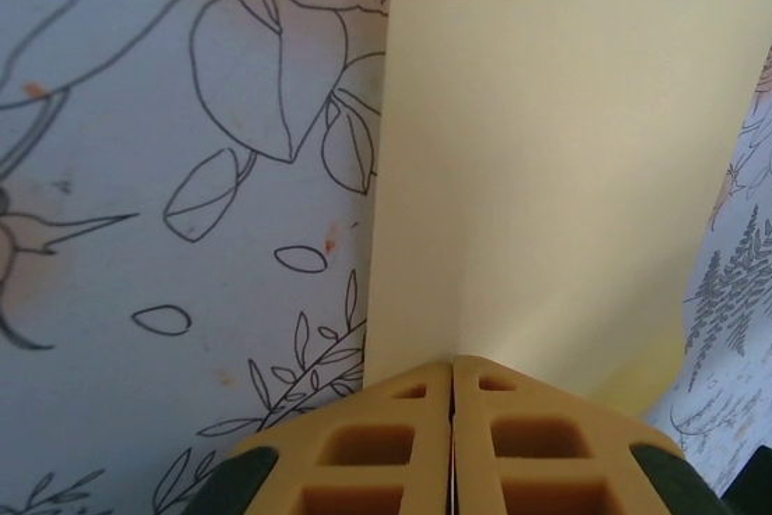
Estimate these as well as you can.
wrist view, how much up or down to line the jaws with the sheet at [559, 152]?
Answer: 1.5 in up.
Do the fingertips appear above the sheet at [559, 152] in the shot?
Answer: No.
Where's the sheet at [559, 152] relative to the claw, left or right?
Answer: Right.
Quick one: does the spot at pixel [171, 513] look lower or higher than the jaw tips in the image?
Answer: Lower.
